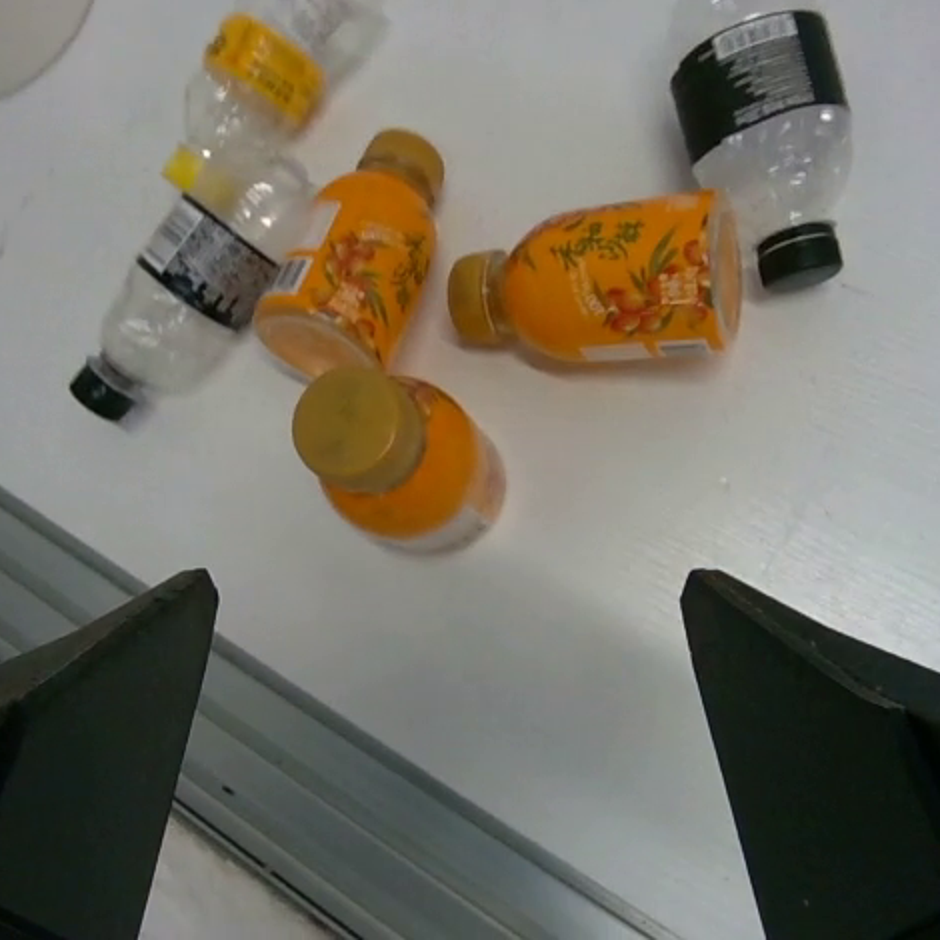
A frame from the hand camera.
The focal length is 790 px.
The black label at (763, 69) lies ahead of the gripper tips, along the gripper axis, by 24 centimetres.
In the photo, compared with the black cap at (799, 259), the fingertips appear lower.
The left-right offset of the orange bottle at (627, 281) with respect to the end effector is 7 centimetres to the right.
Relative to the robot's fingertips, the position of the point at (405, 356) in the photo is higher.
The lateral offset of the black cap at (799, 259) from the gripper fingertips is 14 centimetres to the right.
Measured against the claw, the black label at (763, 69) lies right.
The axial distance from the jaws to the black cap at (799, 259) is 19 centimetres.
